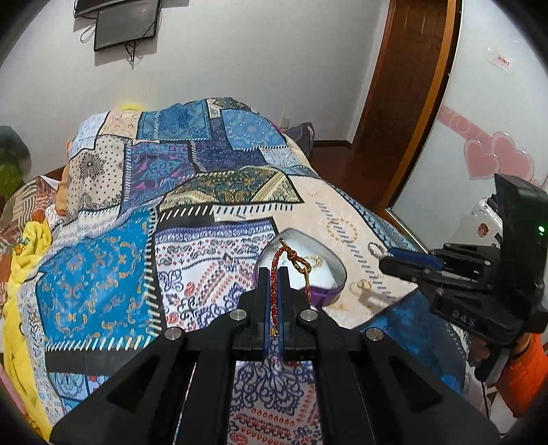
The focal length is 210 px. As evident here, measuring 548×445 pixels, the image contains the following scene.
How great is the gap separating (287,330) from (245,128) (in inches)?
28.10

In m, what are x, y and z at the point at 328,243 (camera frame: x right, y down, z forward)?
(0.079, 0.033, 0.302)

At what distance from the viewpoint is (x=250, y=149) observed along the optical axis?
2.076ft

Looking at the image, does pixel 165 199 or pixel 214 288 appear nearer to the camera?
pixel 214 288

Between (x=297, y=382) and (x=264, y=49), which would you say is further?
(x=264, y=49)

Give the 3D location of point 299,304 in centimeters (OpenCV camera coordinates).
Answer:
(1.1, 3.7, 8.7)

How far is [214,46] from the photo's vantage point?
964mm

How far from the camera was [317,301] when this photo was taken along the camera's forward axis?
21.2cm

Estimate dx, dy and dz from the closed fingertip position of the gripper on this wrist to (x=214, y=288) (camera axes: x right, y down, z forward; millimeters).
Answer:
(-62, 36, 74)

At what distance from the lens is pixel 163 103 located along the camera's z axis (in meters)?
1.086

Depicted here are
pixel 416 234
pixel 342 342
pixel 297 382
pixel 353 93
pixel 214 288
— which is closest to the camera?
pixel 342 342

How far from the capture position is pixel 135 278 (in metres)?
0.201

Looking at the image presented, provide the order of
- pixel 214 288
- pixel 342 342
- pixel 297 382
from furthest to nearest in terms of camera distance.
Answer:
pixel 214 288 > pixel 297 382 > pixel 342 342

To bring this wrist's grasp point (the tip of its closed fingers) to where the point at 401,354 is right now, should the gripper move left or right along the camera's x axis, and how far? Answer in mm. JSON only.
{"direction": "right", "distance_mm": 44}

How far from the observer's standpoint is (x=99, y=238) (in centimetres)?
22.7

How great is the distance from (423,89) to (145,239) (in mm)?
1981

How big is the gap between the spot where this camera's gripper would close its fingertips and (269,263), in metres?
0.099

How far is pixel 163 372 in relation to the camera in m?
0.046

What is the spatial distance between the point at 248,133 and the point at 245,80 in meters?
0.917

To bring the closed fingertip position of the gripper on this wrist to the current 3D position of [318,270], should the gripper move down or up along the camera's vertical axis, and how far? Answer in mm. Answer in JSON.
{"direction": "down", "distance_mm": 21}

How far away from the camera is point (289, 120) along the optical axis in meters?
1.683

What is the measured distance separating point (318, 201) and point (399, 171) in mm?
988

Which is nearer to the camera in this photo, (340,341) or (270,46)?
(340,341)

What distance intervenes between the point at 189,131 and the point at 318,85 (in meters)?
1.415

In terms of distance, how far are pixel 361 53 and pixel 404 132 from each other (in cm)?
87.7

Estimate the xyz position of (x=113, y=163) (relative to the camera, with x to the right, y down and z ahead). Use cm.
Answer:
(-43.3, -15.3, 43.0)

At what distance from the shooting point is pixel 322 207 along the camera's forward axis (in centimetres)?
36.1
